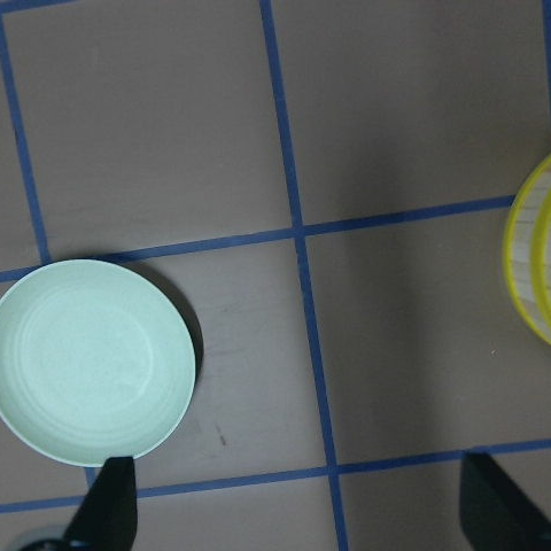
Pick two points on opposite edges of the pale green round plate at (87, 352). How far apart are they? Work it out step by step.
Actual size ≈ 19.8 cm
Edge pixels: (88, 261), (88, 465)
Size in pixels = 465 − 261 = 204 px
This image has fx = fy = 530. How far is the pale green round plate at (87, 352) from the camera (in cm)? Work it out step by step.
Distance from the camera = focal length × actual size / size in pixels = 530 × 19.8 / 204 = 51.4 cm
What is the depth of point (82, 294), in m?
0.511
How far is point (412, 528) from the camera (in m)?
0.535
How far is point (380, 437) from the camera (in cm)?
52.4
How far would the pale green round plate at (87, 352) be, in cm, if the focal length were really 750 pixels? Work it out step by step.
Distance from the camera = focal length × actual size / size in pixels = 750 × 19.8 / 204 = 72.8 cm
